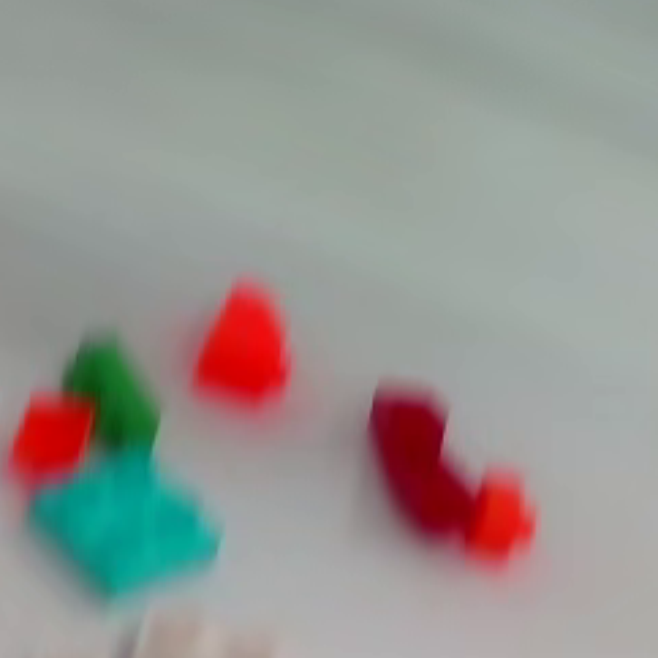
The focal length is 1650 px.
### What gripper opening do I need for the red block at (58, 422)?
1.6 cm.

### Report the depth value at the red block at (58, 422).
38.4 cm.

